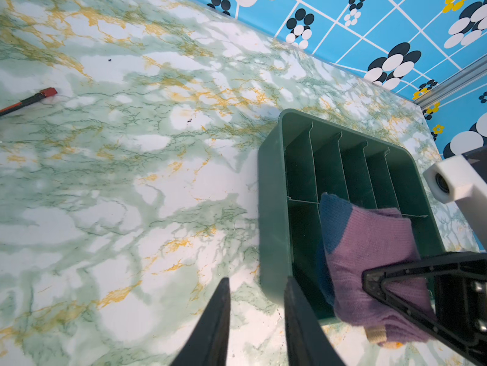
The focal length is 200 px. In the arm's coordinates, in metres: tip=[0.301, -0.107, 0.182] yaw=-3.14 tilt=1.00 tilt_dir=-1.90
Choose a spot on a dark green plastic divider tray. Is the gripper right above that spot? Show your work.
Dark green plastic divider tray: at (324, 164)
Going straight down, the gripper lands at: (187, 281)
Error right in the picture ≈ 0.186 m
Error up in the picture ≈ 0.157 m
Picture right, in the arm's axes = (cos(yaw), sin(yaw)) = (cos(-3.14), sin(-3.14)) = (-1.000, -0.002)
Picture up, in the arm's axes = (-sin(yaw), cos(yaw)) = (0.002, -1.000)
Move = error right × picture right + error up × picture up = 0.186 × (-1.000, -0.002) + 0.157 × (0.002, -1.000) = (-0.186, -0.157) m
Target = tip + move = (0.301, -0.107) + (-0.186, -0.157) = (0.115, -0.264) m
Distance to move = √((-0.186)² + (-0.157)²) = 0.243 m
Lined up (within 0.02 m)? 0.243 ≥ 0.02, so no
